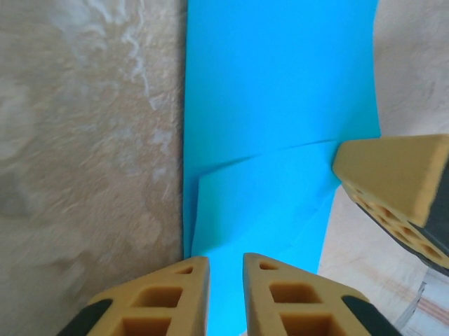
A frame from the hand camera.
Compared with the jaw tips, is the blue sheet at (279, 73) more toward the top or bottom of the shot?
The blue sheet at (279, 73) is closer to the top edge than the jaw tips.
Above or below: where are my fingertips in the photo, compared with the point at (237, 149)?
In the photo, the fingertips are below the point at (237, 149).
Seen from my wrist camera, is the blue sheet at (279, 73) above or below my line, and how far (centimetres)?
Approximately 6.0 centimetres up.
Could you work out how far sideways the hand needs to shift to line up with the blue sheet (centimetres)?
I'd say 1.9 centimetres right.
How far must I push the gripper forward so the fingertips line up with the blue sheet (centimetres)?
2.8 centimetres or so.
